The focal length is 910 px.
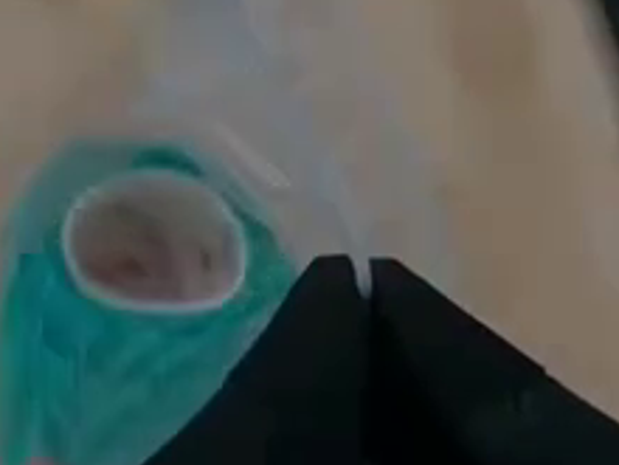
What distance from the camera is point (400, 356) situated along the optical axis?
0.08 metres

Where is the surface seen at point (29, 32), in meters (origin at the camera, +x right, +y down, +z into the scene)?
(-0.086, -0.061, 0.270)

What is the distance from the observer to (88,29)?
278mm

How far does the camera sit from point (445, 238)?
0.30 m

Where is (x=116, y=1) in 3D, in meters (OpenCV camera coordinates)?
(-0.062, -0.074, 0.285)

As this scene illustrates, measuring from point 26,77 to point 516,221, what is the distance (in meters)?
0.17

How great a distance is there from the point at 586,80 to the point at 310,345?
11.82 inches

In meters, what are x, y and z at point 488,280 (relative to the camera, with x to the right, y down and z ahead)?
(0.058, 0.015, 0.302)

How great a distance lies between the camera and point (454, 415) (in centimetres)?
6.9

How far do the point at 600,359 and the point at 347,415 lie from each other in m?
0.26

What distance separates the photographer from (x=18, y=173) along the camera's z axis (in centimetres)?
25.5

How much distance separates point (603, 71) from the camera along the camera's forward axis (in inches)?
14.06

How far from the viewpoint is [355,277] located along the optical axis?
99 mm

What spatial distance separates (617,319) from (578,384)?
1.21 inches

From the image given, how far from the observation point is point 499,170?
320 mm

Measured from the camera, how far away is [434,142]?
31.4 centimetres

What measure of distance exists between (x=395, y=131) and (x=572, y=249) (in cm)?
7.4
